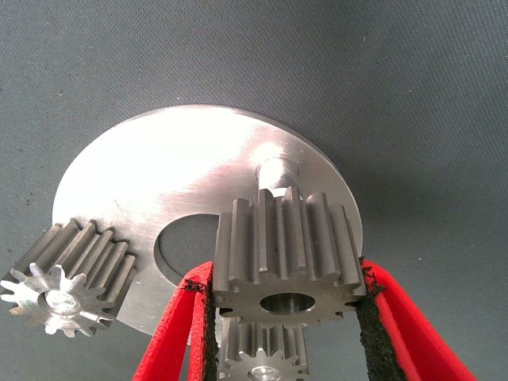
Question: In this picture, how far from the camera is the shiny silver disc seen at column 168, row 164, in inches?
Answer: 4.6

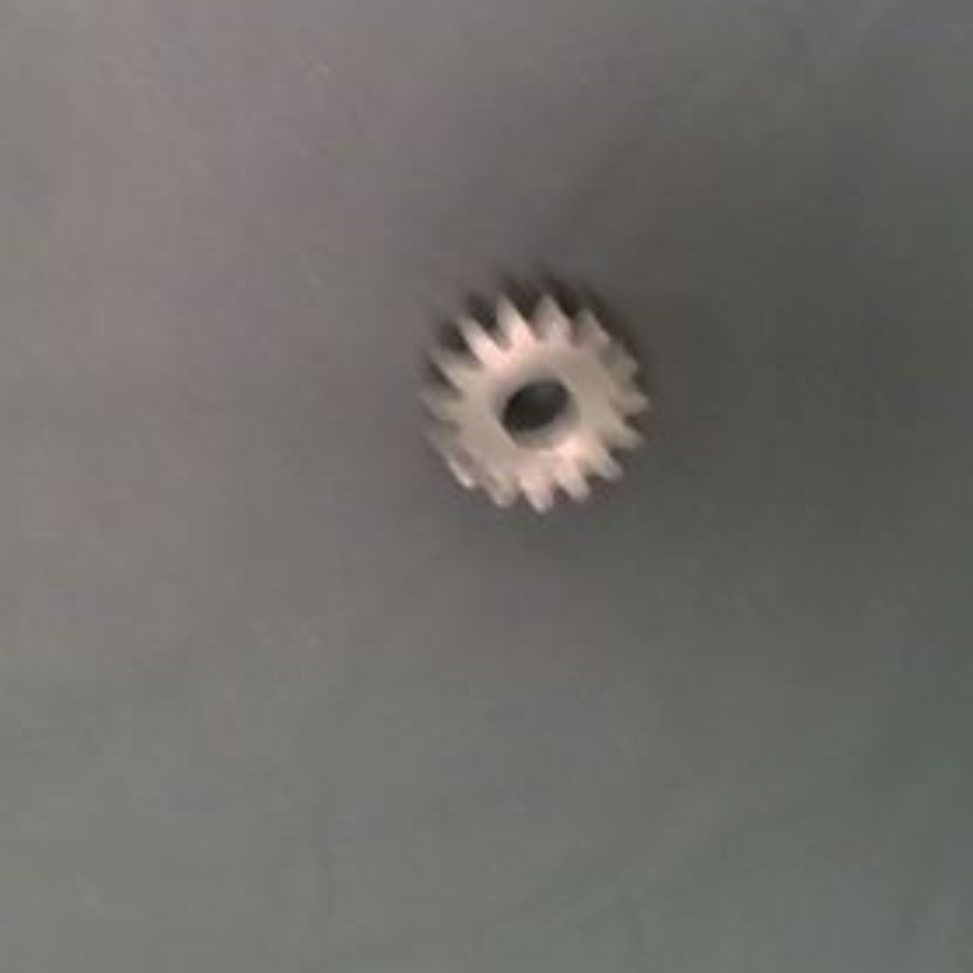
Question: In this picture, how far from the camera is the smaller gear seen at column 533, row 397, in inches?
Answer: 10.4

